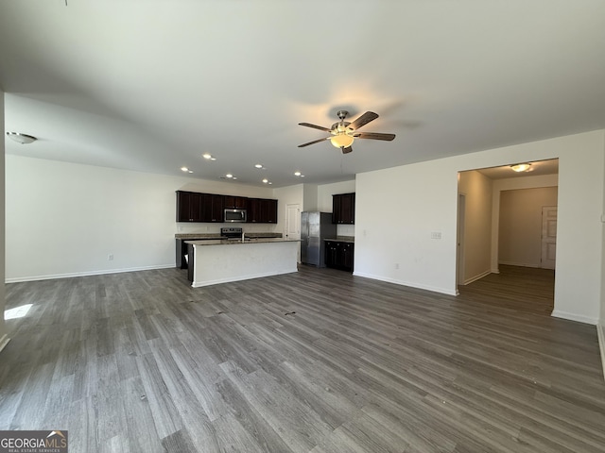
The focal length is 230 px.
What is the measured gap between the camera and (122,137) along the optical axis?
3.71m

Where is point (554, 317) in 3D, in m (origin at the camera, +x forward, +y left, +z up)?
(3.49, -3.88, -1.40)

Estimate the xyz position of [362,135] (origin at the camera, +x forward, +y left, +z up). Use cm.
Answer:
(282, -74, 113)

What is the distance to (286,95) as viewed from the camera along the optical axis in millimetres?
2393

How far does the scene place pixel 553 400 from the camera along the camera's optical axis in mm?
1820

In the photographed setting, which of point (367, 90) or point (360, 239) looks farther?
point (360, 239)

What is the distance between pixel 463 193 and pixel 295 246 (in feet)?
14.3

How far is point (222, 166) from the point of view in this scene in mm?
5609

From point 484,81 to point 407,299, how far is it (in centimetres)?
347

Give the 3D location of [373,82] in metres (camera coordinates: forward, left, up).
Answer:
(2.14, -0.67, 1.36)

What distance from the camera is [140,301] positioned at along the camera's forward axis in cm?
395

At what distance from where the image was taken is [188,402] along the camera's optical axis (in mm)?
1746

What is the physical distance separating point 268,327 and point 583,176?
508 cm

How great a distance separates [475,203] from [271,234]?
6542 millimetres

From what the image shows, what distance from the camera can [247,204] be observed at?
8.25 m

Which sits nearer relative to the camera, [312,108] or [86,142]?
[312,108]

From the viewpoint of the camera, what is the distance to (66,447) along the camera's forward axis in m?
1.37

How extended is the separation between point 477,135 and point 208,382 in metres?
4.64

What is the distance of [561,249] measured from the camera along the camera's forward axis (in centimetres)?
352

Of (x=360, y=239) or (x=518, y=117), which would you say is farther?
(x=360, y=239)

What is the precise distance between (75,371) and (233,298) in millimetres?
2242

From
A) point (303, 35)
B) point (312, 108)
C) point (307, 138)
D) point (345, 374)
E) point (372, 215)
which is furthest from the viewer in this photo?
point (372, 215)

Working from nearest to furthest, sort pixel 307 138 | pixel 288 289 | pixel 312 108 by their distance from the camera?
pixel 312 108
pixel 307 138
pixel 288 289
